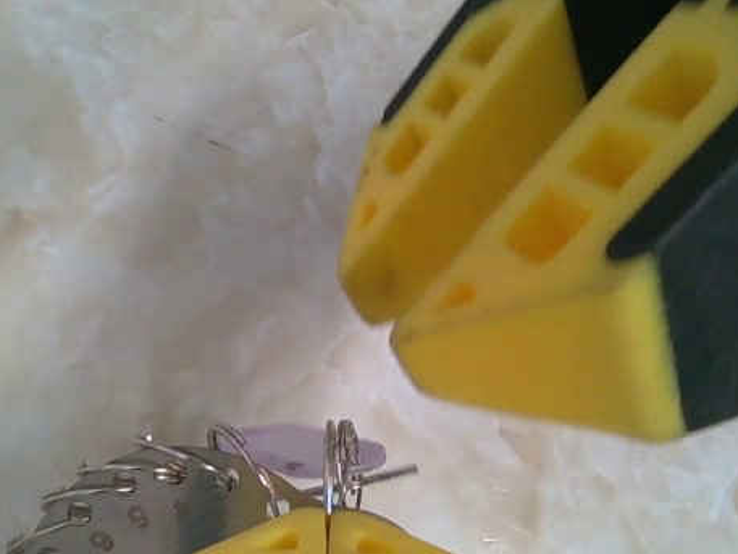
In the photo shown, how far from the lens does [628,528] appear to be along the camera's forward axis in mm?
216

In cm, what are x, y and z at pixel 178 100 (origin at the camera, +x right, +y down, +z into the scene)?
(-7.8, -7.2, 25.9)

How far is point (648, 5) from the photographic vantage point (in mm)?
115

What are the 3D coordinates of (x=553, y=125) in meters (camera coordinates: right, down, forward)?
(0.033, -0.027, 0.117)

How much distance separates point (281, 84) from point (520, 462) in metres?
0.186

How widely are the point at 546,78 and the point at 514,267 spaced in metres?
0.044

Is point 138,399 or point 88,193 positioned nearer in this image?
point 138,399

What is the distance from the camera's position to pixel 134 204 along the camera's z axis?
0.224 meters

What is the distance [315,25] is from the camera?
315 mm

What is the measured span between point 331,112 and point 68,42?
113 mm

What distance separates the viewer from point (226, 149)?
252 mm

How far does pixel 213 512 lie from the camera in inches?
4.03

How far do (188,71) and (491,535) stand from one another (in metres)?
0.216

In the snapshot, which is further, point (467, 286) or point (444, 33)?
point (444, 33)

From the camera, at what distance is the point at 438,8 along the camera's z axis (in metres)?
0.356

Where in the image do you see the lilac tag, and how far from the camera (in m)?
(294, 446), 0.193 m

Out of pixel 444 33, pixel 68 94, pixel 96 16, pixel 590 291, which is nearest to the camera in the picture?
pixel 590 291

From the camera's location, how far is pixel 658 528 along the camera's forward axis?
219 millimetres
